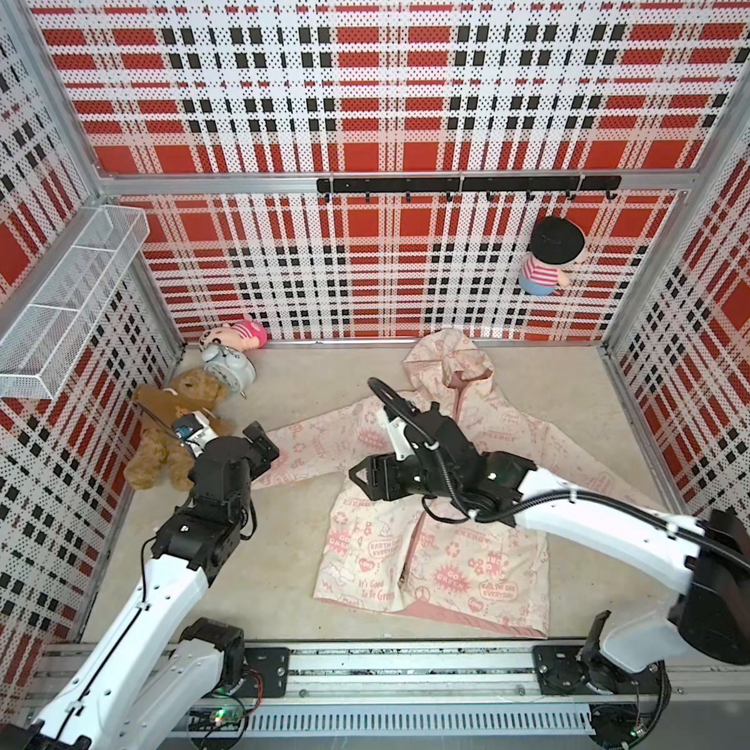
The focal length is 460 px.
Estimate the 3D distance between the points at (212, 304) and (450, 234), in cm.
62.7
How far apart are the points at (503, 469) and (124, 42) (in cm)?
89.5
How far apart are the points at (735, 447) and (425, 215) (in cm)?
75.8
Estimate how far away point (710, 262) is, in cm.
91.2
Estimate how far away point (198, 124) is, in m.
0.843
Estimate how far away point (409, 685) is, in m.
0.742
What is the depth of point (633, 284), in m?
1.127
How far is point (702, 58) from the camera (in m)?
0.770
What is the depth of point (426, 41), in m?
0.748
